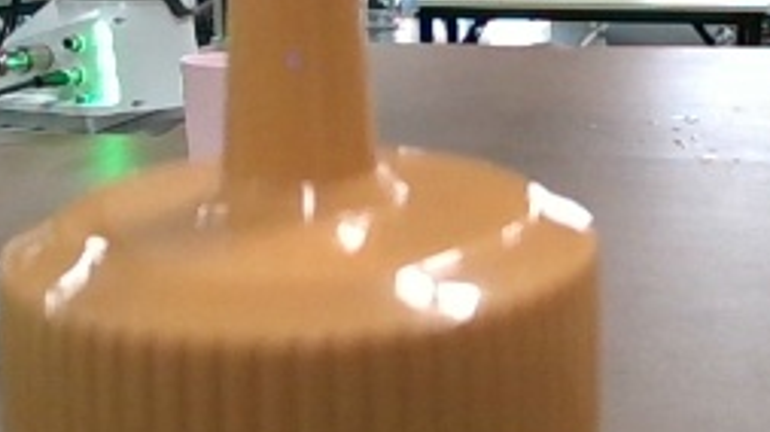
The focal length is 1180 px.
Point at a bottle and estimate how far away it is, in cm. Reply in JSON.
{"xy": [299, 393], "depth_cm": 8.7}
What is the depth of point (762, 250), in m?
0.673
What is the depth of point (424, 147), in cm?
97.8
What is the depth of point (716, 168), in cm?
90.1
